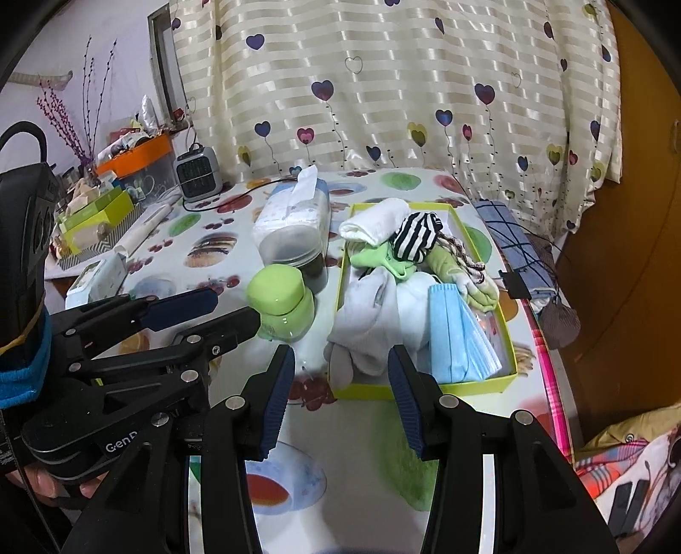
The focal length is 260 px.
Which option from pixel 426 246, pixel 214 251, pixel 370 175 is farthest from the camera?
pixel 370 175

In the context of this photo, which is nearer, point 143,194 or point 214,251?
point 214,251

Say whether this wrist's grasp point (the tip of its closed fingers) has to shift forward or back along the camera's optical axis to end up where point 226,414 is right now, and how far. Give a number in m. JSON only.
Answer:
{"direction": "back", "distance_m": 0.059}

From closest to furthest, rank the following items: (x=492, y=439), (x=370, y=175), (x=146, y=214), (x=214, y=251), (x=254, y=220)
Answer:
1. (x=492, y=439)
2. (x=214, y=251)
3. (x=254, y=220)
4. (x=370, y=175)
5. (x=146, y=214)

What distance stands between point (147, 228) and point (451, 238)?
2.041ft

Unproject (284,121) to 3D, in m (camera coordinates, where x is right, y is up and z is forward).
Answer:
(-0.149, 0.452, 0.610)

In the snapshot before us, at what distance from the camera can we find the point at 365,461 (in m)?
0.163

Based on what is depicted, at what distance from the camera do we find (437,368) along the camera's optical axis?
0.163 metres

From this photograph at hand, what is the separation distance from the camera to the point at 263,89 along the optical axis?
54.2cm

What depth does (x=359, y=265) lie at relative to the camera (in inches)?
9.87

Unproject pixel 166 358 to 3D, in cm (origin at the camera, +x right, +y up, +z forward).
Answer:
(-7.1, -3.0, 8.8)

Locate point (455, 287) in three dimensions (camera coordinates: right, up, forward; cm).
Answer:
(9.6, -0.2, 20.1)

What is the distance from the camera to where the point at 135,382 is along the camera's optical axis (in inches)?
2.81

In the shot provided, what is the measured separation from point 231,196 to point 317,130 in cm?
30.7

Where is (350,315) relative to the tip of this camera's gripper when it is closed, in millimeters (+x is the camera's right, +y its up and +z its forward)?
(7, 15, 55)

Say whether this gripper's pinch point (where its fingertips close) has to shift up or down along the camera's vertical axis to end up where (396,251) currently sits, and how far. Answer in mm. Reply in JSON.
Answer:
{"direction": "up", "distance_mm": 68}

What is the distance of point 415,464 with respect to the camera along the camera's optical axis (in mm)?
154

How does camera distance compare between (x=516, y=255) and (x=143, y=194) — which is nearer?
(x=516, y=255)

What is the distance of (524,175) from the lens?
0.618 m

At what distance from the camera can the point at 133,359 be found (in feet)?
0.263

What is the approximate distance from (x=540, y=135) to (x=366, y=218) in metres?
0.760

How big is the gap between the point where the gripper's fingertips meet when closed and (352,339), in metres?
0.048

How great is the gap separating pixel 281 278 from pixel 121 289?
0.365 meters

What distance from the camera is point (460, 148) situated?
24.06 inches

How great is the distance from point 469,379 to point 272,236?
0.795 ft

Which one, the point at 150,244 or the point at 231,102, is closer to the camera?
the point at 150,244

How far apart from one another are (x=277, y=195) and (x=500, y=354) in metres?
0.334
